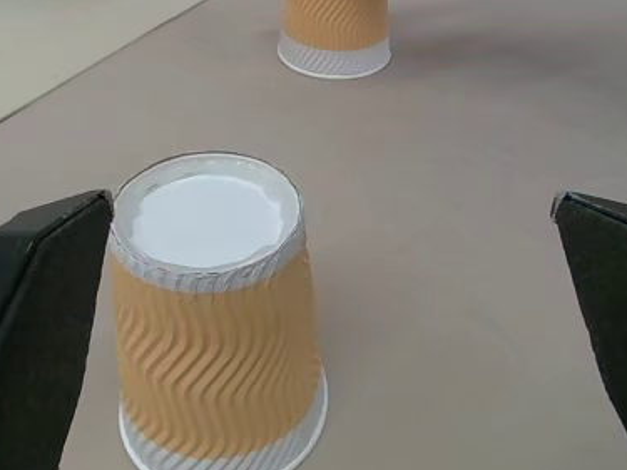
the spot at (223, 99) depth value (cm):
39.3
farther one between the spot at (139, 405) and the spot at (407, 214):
spot at (407, 214)
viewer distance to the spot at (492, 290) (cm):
27.9
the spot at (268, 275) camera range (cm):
18.0
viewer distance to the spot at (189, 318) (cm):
17.6
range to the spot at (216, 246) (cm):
17.7
